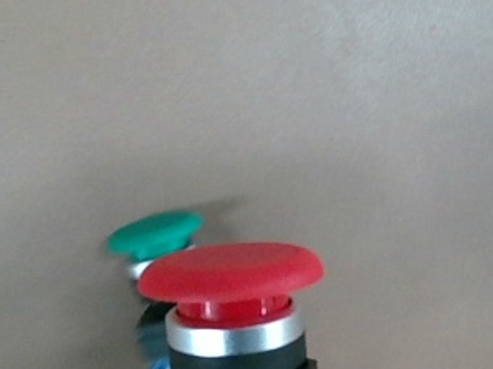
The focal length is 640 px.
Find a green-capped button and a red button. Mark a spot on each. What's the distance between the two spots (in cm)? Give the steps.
Green-capped button: at (162, 234), depth ≈ 25.0 cm
Red button: at (225, 287), depth ≈ 12.5 cm
Offset in the image plane ≈ 3.9 cm
Depth offset = 25.0 − 12.5 = 12.5 cm
Total distance = √(offset in the image plane² + depth offset²) = √(3.9² + 12.5²) = 13.1 cm
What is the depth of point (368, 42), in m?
0.27
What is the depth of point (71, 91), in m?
0.27
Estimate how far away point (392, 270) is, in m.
0.29
